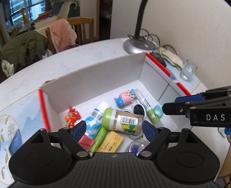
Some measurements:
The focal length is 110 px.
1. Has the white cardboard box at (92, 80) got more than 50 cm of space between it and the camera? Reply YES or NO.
NO
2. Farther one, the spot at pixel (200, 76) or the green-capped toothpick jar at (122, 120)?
spot at pixel (200, 76)
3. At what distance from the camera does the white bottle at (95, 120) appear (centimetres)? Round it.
23
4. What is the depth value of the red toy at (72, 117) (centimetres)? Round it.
25
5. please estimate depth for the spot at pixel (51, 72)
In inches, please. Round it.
14
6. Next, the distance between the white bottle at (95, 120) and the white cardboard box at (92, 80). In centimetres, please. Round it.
9
